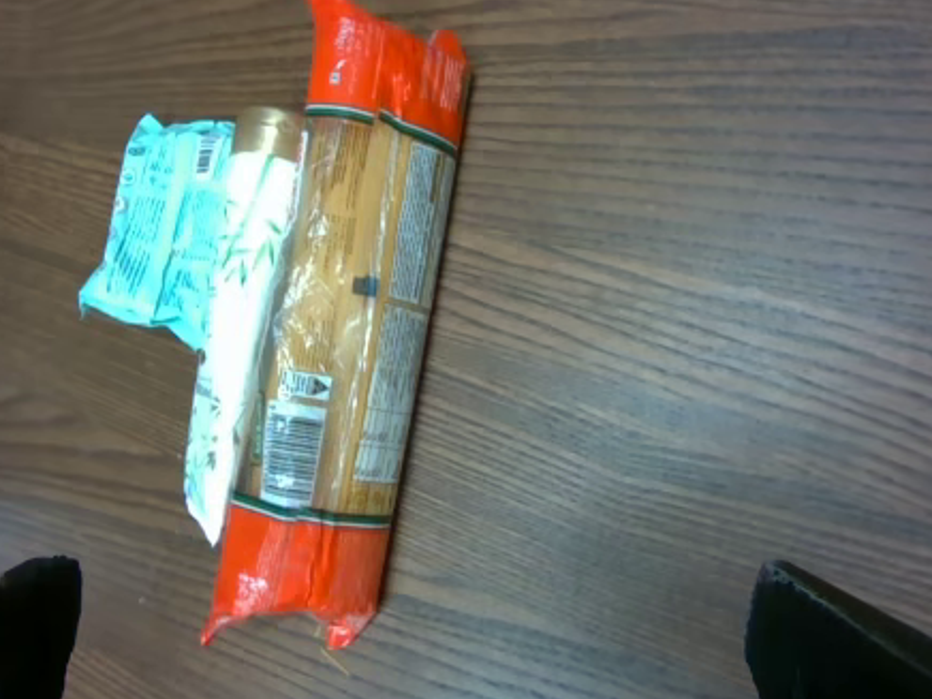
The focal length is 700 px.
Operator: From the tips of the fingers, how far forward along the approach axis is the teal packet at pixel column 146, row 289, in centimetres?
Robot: 28.3 centimetres
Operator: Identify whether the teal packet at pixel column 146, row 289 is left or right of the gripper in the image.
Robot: left
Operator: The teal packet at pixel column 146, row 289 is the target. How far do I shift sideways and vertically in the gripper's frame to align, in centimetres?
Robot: left: 14.5 centimetres / down: 5.9 centimetres
